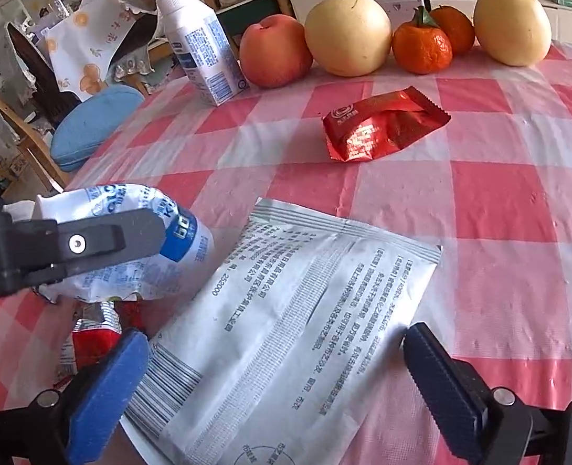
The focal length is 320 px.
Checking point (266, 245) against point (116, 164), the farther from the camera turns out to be point (116, 164).
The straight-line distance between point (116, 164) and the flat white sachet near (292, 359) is 0.303 meters.
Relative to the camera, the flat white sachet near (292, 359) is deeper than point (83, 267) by 0.025 meters.
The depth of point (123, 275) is 0.123 meters.
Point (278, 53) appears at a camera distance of 0.261 meters.
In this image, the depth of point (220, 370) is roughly 0.116 meters.
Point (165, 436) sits 0.105 meters from the camera.
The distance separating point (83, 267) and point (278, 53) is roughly 0.252 meters.
